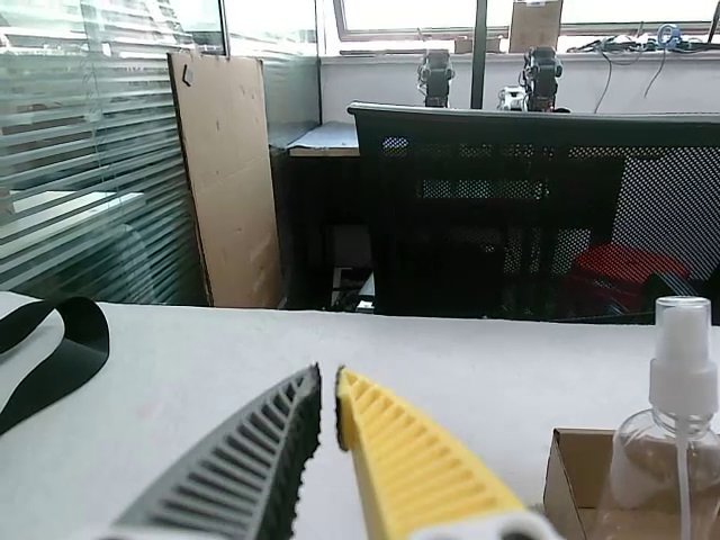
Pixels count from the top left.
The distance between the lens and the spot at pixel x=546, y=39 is 1616 millimetres.
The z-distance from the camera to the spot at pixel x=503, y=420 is 368 millimetres.
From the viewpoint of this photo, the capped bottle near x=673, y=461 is 177 millimetres away.
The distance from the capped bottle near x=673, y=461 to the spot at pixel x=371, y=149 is 536 millimetres.
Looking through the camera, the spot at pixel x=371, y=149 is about 659 millimetres away.
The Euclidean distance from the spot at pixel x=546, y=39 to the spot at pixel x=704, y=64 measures 606 millimetres.
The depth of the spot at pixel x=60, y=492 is 319 millimetres.
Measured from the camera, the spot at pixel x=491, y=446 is 347 millimetres away.
